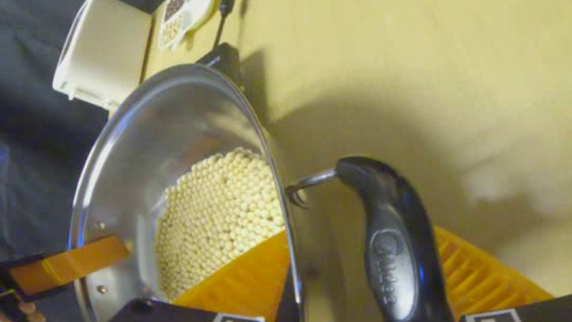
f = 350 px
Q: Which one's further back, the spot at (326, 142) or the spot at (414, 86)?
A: The spot at (326, 142) lies farther out.
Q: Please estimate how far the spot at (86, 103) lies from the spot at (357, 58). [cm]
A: Somewhere around 70.6 centimetres.
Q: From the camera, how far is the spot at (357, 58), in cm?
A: Estimated at 30.6 centimetres.
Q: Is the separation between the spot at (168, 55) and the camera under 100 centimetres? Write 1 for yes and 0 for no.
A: 1
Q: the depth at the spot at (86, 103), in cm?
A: Somewhere near 72.9 centimetres.
